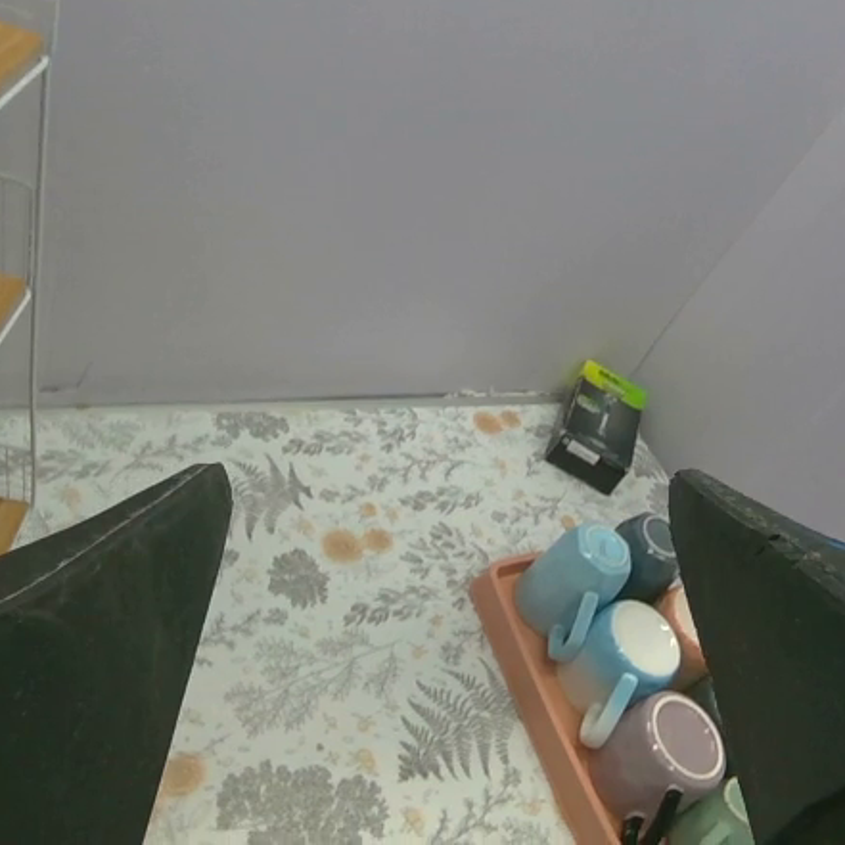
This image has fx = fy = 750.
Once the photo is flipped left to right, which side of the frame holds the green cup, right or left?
Left.
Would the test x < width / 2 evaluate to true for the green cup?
No.
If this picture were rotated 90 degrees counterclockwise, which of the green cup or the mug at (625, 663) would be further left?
The mug.
